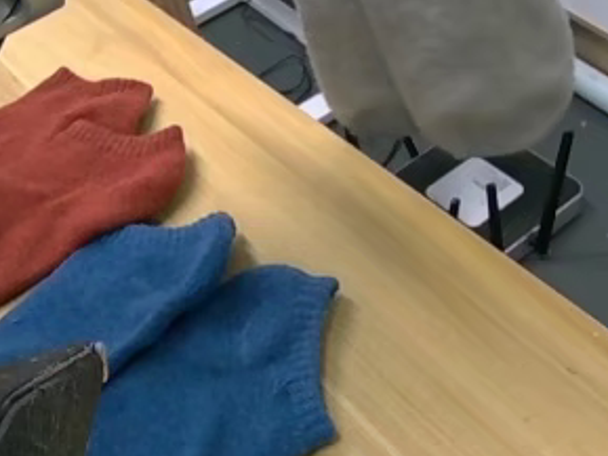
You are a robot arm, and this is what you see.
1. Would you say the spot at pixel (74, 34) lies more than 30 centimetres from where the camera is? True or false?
True.
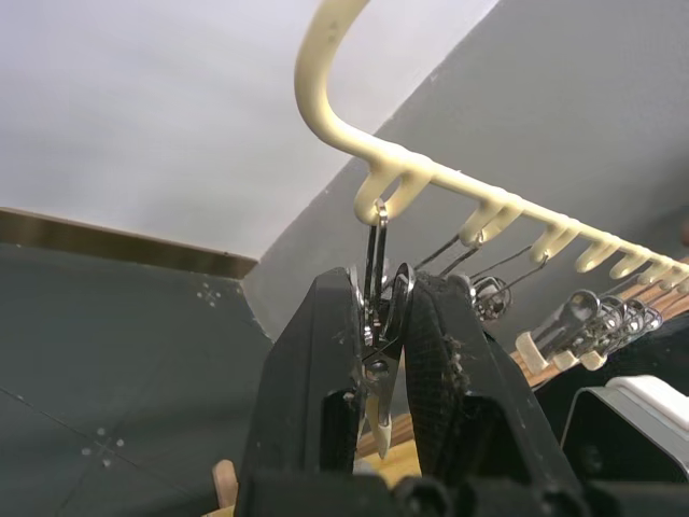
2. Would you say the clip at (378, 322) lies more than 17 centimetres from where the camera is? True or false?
False.
